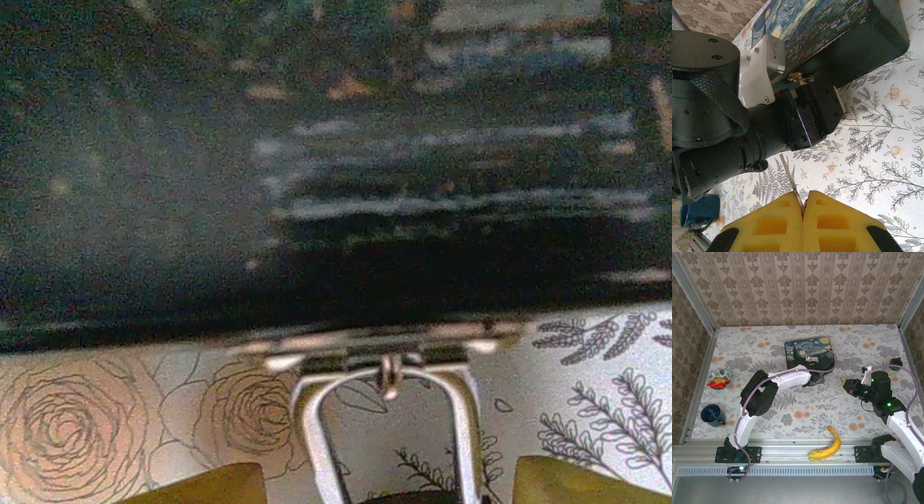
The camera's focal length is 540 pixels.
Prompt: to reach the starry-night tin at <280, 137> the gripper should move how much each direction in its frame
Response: 0.9 centimeters to the left, 6.5 centimeters up and 3.1 centimeters back.

